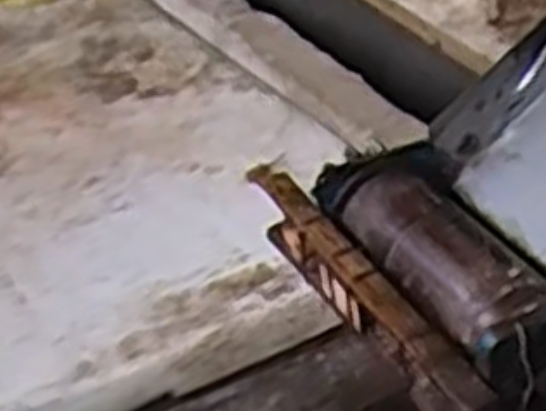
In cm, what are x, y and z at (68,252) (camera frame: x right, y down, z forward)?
(-18.0, 4.1, 110.1)

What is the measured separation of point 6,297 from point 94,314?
7.9 centimetres

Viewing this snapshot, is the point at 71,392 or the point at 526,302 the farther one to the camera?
the point at 71,392

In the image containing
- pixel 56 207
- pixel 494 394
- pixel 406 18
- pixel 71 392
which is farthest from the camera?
pixel 406 18

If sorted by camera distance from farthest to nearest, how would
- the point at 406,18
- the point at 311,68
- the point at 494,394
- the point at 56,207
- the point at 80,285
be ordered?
the point at 406,18 > the point at 311,68 > the point at 56,207 > the point at 80,285 > the point at 494,394

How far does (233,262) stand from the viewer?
1.059 meters

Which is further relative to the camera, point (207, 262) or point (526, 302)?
point (207, 262)

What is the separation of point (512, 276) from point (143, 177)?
0.684m

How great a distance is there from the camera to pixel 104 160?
4.099ft

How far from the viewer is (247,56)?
1464mm

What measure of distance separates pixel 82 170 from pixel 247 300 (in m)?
0.289

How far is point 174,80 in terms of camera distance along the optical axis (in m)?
1.395

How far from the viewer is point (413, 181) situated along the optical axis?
2.230 feet

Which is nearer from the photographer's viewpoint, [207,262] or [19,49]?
[207,262]

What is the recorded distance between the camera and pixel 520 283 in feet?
1.860

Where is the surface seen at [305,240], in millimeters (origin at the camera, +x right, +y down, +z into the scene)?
(18, 19, 663)

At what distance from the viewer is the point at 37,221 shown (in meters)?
1.137

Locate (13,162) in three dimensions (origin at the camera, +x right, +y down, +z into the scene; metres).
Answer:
(-0.257, -0.044, 1.236)

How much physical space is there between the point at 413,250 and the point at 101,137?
0.734 m

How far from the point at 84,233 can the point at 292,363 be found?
0.295 m

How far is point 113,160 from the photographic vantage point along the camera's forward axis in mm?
1248

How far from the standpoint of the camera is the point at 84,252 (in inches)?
43.15

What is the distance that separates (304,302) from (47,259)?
23.2 cm
